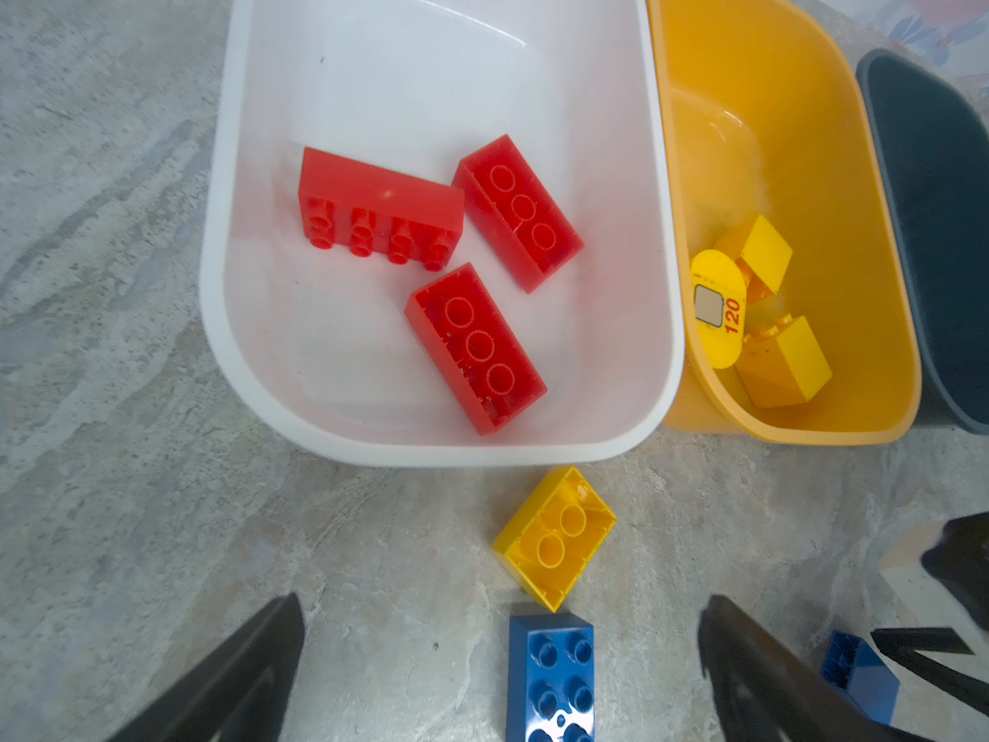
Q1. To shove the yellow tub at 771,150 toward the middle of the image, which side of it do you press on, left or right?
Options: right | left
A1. right

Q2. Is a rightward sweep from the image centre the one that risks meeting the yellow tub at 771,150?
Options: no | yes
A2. yes

